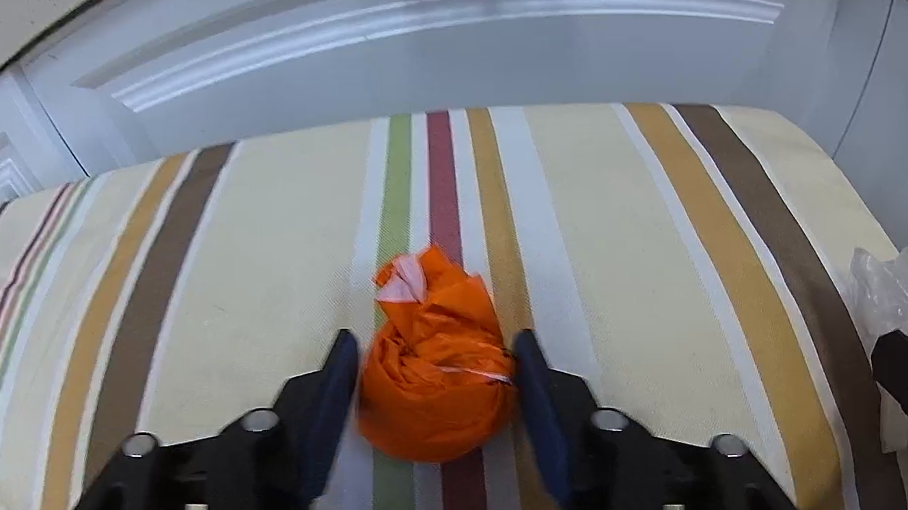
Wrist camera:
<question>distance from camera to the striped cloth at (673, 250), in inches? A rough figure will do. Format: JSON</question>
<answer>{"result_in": 6}</answer>
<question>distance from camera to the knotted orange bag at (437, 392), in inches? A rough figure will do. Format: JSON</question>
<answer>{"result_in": 4}</answer>
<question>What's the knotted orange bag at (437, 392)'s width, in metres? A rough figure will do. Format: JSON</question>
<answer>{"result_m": 0.04}</answer>
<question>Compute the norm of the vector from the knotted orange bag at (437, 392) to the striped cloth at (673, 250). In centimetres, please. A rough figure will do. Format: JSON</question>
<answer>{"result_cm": 11}</answer>
